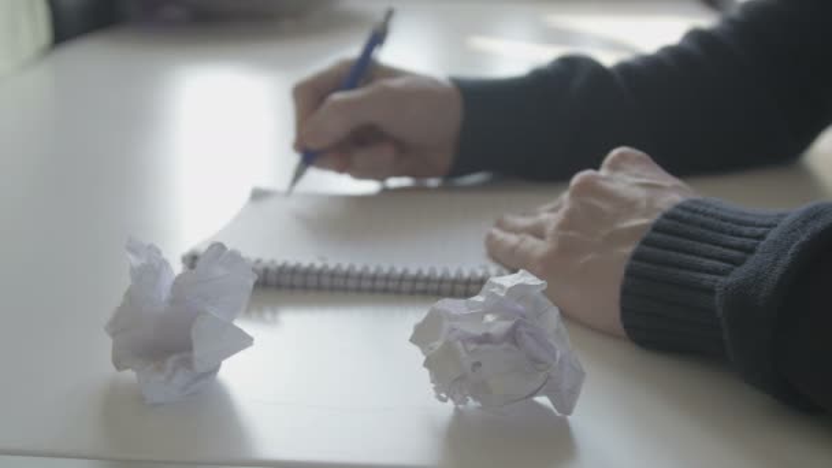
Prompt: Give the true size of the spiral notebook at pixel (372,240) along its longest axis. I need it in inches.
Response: 9

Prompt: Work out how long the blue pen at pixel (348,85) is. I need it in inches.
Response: 6

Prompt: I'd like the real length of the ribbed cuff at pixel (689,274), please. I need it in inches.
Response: 3

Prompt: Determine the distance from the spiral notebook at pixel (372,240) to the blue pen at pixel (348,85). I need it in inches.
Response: 7

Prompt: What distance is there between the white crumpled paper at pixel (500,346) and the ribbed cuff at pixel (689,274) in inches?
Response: 5

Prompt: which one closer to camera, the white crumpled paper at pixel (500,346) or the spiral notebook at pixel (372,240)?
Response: white crumpled paper

